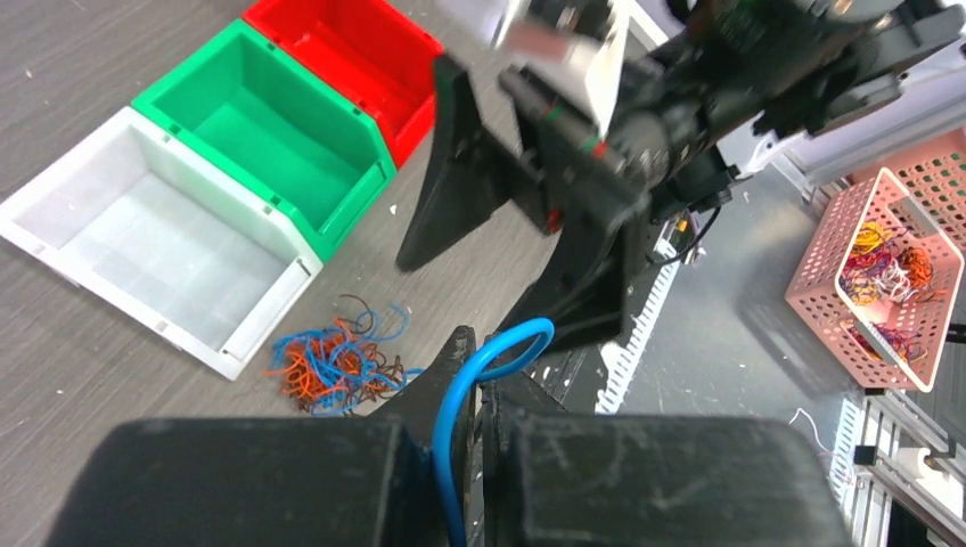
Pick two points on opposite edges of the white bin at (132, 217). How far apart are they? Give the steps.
Physical span ≈ 12.2 cm
Opposite edges: (113, 304), (211, 164)
Span in pixels = √((211 − 113)² + (304 − 164)²) = 171 px
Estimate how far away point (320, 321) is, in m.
0.450
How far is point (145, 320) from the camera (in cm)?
33.0
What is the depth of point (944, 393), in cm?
82.2
